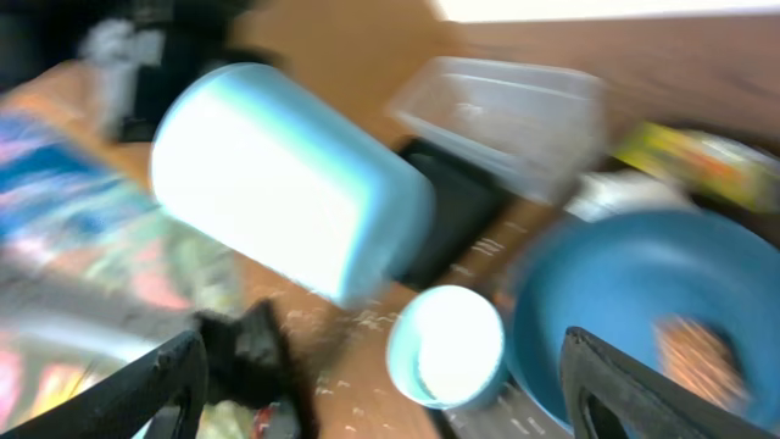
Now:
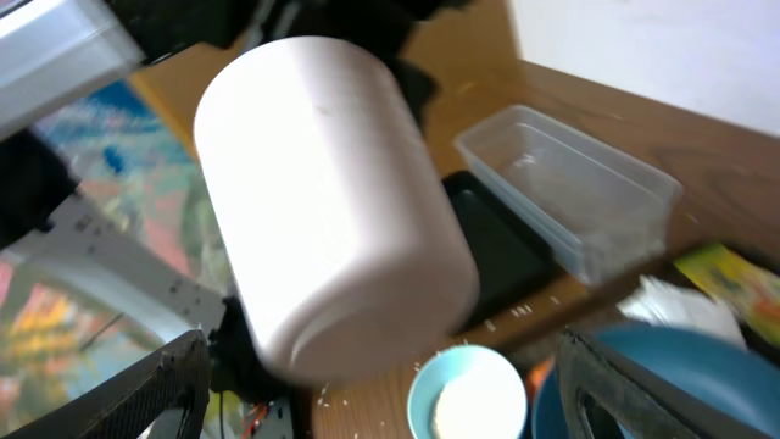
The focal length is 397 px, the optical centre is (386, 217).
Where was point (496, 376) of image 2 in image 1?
[465, 307]
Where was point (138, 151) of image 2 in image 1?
[109, 209]
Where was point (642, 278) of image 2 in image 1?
[585, 177]
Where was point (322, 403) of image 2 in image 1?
[320, 390]
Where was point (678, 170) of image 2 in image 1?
[602, 70]
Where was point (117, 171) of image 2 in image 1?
[93, 233]
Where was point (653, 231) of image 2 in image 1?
[581, 129]
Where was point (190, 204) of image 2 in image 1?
[172, 246]
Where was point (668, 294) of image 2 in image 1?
[609, 184]
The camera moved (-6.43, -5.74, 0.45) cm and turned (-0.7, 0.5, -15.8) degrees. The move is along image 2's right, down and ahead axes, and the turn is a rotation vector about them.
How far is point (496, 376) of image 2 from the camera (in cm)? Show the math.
Match in image 1: (465, 307)
Lens distortion: small
Corrected for the turn = (465, 307) rotated by (0.7, -0.5, 15.8) degrees = (435, 319)
Parallax in x = 435 - 496 = -61 px
Pixels from centre = 435 - 386 = 49 px
Depth = (focal length × move right - pixels from centre × move ahead) / parallax = (397 × (-6.43) - 49 × 0.45) / (-61) = (-2552.71 - 22.05) / (-61) = -2574.76 / (-61) = 42.2 cm
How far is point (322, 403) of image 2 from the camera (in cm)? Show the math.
Match in image 1: (320, 390)
Lens distortion: small
Corrected for the turn = (320, 390) rotated by (0.7, -0.5, 15.8) degrees = (273, 360)
Parallax in x = 273 - 322 = -49 px
Pixels from centre = 273 - 386 = -113 px
Depth = (focal length × move right - pixels from centre × move ahead) / parallax = (397 × (-6.43) - (-113) × 0.45) / (-49) = (-2552.71 - (-50.85)) / (-49) = -2501.86 / (-49) = 51.1 cm
